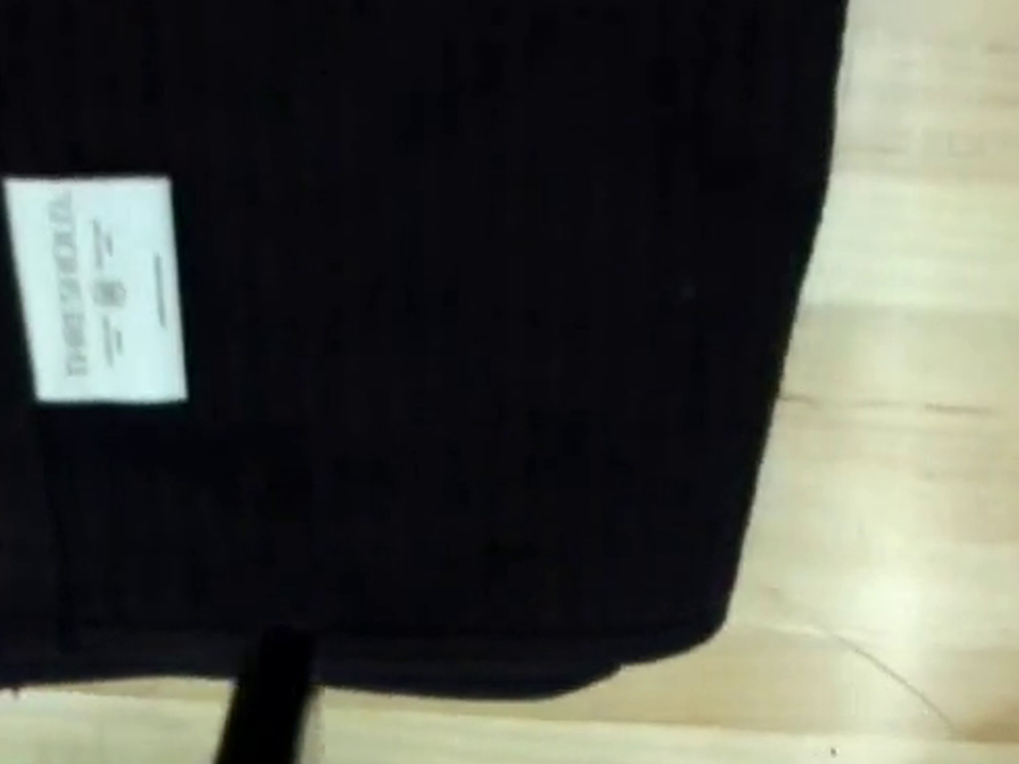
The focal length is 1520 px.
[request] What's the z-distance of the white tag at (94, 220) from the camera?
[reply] Approx. 26.4 centimeters.
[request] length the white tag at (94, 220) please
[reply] Approx. 4.0 centimeters.
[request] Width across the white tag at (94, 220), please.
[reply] Approx. 2.8 centimeters.
